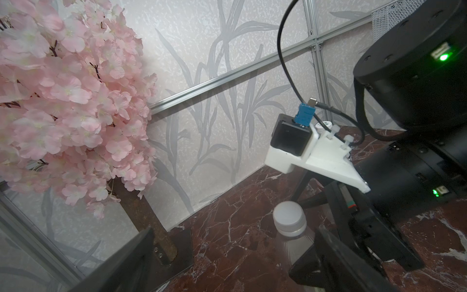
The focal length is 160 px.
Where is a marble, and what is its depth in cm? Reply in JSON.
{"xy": [232, 227], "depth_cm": 49.8}
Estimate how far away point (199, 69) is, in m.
0.597
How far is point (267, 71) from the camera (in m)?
0.714
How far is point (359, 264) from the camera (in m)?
0.064
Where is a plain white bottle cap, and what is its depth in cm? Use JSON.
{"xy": [287, 213], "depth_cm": 21.7}
